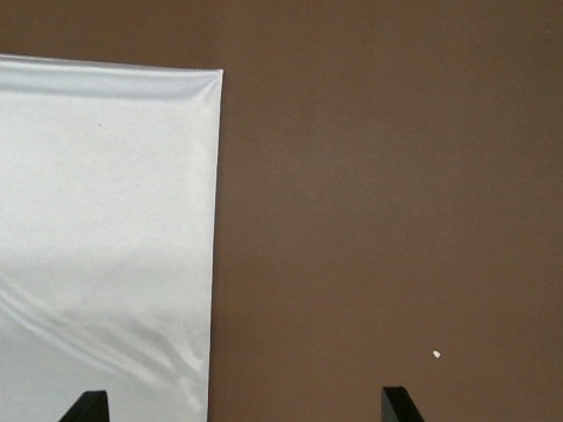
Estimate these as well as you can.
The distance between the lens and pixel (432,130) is 60 centimeters.
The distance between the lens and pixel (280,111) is 60 centimeters.
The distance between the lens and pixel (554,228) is 61 centimeters.
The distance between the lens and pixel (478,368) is 59 centimeters.
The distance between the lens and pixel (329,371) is 59 centimeters.
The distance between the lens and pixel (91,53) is 59 centimeters.
